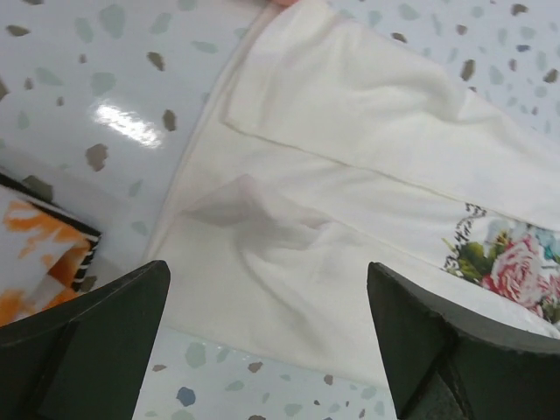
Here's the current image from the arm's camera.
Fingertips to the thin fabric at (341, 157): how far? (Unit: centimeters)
about 14.2 cm
